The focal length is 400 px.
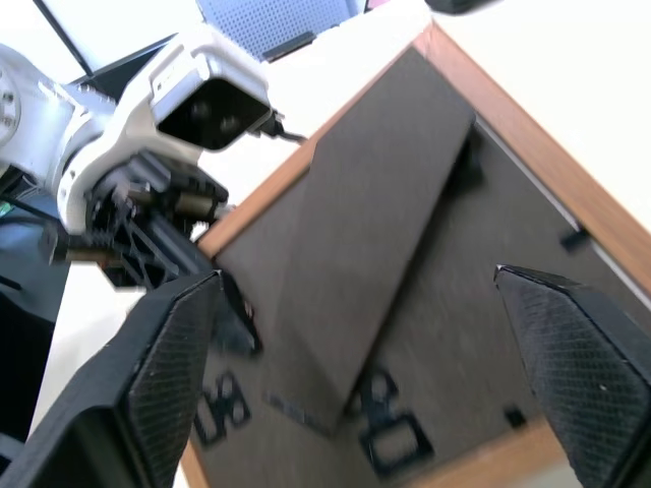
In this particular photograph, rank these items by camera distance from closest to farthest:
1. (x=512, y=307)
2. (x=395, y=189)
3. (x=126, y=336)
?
1. (x=126, y=336)
2. (x=512, y=307)
3. (x=395, y=189)

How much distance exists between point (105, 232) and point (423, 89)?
6.02 inches

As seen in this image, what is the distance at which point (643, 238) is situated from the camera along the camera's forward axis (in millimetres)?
111

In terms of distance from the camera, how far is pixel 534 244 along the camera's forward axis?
4.73 inches

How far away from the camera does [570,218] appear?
0.388ft

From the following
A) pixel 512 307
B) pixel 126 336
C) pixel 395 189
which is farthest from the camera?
pixel 395 189

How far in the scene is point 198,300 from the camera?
8.4cm

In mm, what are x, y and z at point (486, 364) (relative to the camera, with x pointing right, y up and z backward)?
(49, -36, -117)

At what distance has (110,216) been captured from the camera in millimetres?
182

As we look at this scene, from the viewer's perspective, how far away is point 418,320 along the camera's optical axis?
12.8cm

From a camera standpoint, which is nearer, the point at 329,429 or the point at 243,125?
the point at 329,429

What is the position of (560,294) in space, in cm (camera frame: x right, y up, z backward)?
(4.5, -1.0, -7.5)

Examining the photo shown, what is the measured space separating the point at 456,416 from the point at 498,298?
3.7cm

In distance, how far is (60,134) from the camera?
21.2 cm

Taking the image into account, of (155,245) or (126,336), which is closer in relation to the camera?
(126,336)

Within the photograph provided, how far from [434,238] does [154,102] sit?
4.98 inches

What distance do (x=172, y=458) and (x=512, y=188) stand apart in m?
0.117

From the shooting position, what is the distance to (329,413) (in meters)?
0.129

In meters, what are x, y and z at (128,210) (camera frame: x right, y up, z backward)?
(-0.082, 0.014, -0.170)

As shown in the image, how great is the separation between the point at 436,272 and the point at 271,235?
6.5 centimetres

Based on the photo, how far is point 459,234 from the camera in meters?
0.129

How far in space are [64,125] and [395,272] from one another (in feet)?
0.639

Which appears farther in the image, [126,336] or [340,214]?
[340,214]
